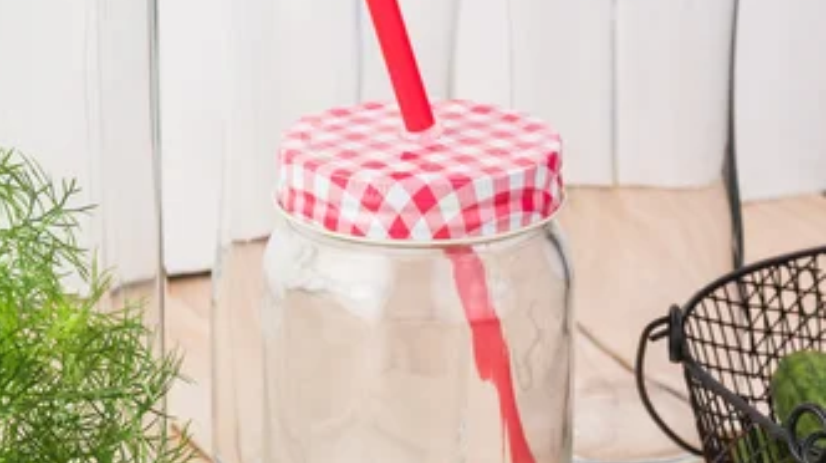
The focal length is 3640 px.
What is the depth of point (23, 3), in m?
0.943
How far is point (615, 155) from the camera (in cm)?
105.7
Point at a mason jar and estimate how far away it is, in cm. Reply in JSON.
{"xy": [419, 372], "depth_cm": 96.0}
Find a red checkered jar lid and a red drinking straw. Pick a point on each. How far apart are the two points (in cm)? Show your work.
Red checkered jar lid: pixel (421, 173), depth ≈ 89.3 cm
Red drinking straw: pixel (381, 8), depth ≈ 93.0 cm
Difference in the image plane ≈ 4.3 cm
Depth difference = 93.0 − 89.3 = 3.7 cm
Straight-line distance = √(difference in the image plane² + depth difference²) = √(4.3² + 3.7²) = 5.7 cm
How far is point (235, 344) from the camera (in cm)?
104.7
